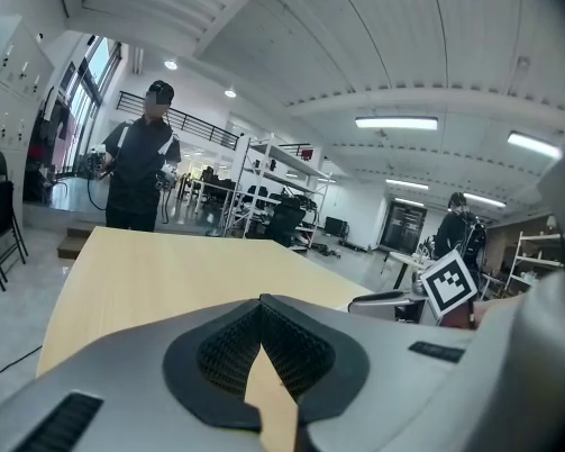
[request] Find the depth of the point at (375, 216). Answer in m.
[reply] 5.56
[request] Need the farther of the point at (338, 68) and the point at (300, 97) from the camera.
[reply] point at (300, 97)
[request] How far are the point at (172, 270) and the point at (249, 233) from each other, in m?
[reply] 1.95
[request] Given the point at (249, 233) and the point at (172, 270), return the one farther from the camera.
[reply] point at (249, 233)
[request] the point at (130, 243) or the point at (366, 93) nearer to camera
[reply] point at (130, 243)
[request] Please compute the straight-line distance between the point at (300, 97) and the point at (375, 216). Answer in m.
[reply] 4.62
